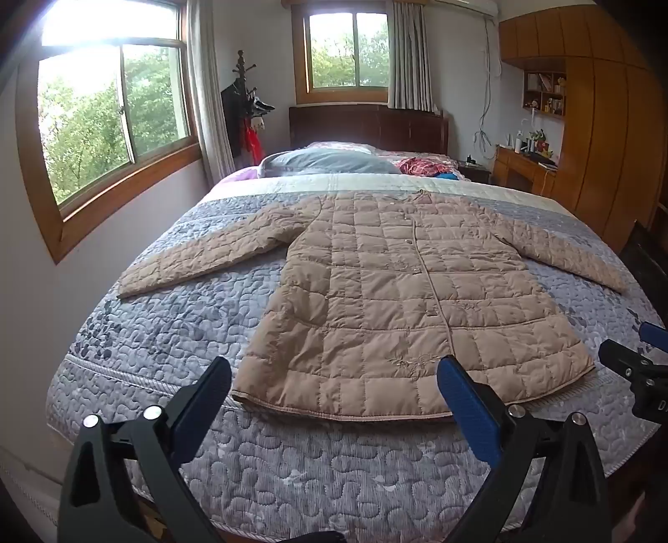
- What is the depth value of the surface at column 452, row 473, in cm? Reply in plain English.
- 18.2cm or so.
- how far is the surface at column 253, row 117 from the surface at column 267, row 410 in real life
Report lengths in cm. Reply in plain English.
- Just about 254.3cm.
- Pick the farther one: the surface at column 331, row 171 or the surface at column 389, row 266. Reply in plain English.
- Looks like the surface at column 331, row 171.
- The surface at column 330, row 381 vs the surface at column 253, row 117, which is nearer the lens? Reply in plain English.
- I'd say the surface at column 330, row 381.
